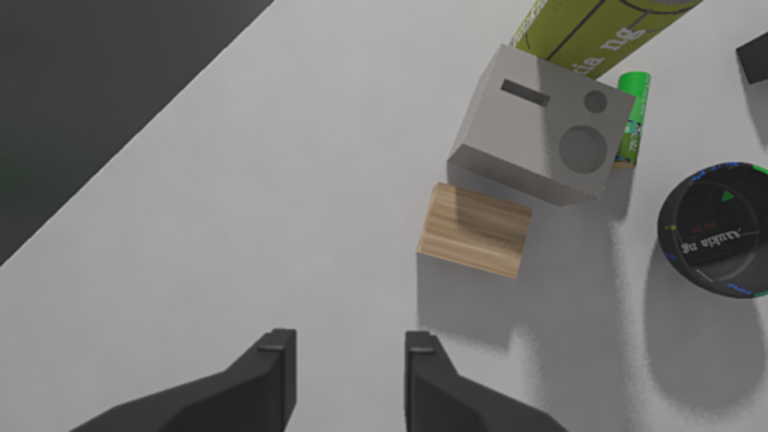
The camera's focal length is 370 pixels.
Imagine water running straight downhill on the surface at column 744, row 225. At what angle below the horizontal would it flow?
50 deg.
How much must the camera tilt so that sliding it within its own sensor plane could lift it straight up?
86 deg.
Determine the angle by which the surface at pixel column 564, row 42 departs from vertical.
0 deg.
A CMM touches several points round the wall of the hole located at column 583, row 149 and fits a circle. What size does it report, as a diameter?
3.2 cm.
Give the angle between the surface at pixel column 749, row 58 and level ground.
90 deg.
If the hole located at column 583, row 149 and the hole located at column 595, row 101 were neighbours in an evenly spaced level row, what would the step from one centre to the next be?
3.2 cm.
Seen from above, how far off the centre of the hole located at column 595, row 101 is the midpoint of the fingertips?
19.8 cm.
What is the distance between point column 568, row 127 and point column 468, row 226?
8.9 cm.
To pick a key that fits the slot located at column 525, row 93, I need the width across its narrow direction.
0.8 cm.
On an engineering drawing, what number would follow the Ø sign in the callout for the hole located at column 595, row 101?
1.6 cm.
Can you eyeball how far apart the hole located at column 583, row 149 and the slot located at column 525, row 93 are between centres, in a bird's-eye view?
5.1 cm.
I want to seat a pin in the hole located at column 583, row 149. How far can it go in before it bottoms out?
1.0 cm.
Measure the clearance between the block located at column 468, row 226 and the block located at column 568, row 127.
1.5 cm.
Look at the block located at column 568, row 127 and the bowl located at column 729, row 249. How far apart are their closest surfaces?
5.3 cm.
